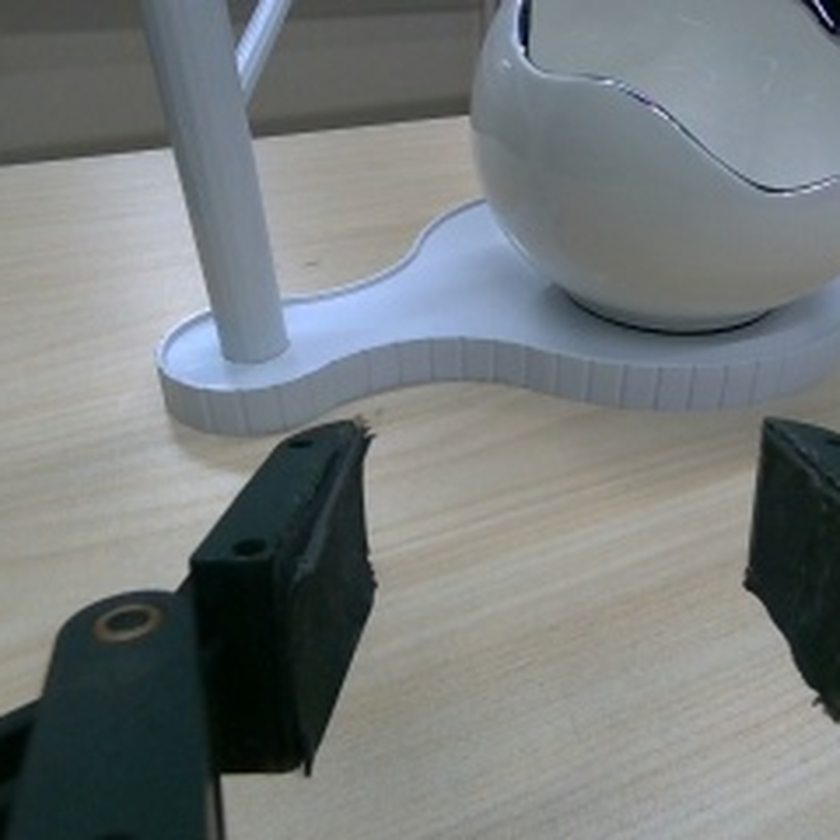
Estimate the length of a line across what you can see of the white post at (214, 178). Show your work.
Actual span: about 1.8 cm
Endpoints: (184, 185), (252, 171)
Span in the image = sqrt((252 - 184)^2 + (185 - 171)^2) = 69 px
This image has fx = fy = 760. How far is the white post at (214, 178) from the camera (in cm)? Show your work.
Distance from the camera = focal length * actual span / span in the image = 760 * 1.8 / 69 = 19.8 cm
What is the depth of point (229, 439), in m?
0.215
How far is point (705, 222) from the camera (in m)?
0.192
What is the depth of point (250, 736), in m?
0.072
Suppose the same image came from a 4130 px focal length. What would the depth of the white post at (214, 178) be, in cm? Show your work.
Distance from the camera = focal length * actual span / span in the image = 4130 * 1.8 / 69 = 107.7 cm
